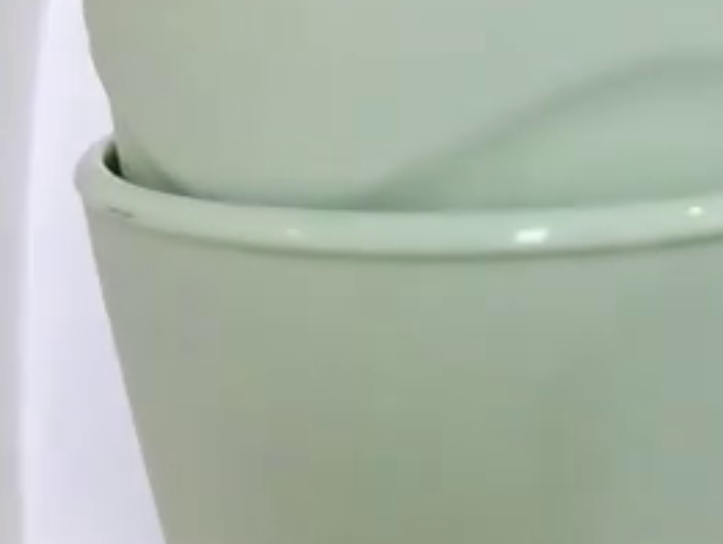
Estimate the real-world distance between the spot at pixel (401,111) and the spot at pixel (437,484). Report lengths in m.
-> 0.026 meters.
What's the depth to the spot at pixel (699,6)?
1: 0.027 meters
2: 0.006 meters
3: 0.013 meters
4: 0.058 meters
-> 4
Distance of the spot at pixel (401,111) from the lens?
1: 0.034 meters
2: 0.061 meters
-> 2
